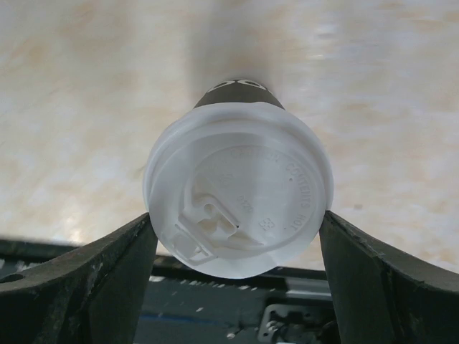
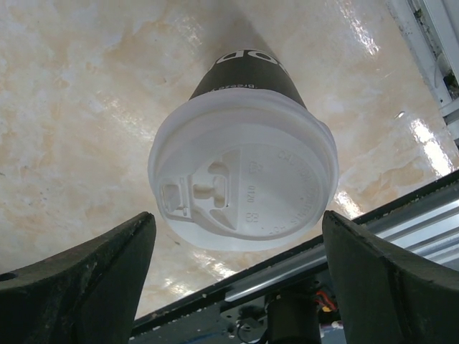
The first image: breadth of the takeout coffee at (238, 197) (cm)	8.1
